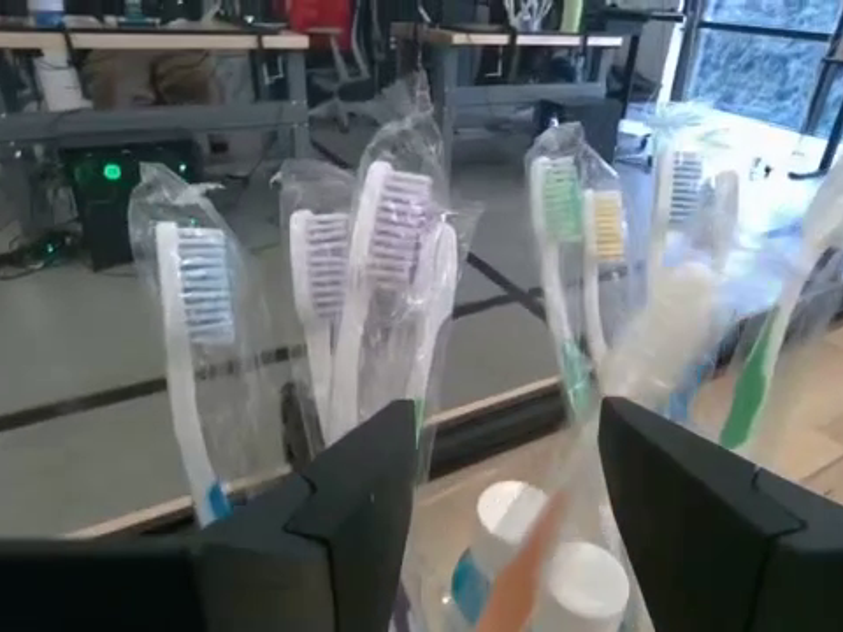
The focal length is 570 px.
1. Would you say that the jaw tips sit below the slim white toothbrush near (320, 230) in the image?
Yes.
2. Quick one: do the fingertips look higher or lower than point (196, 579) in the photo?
The fingertips are higher in the photo.
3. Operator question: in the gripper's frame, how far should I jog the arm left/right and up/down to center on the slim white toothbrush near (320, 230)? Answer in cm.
It's 4.7 cm left and 2.7 cm up.
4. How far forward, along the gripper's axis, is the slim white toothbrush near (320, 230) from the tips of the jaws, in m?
It's 0.050 m.
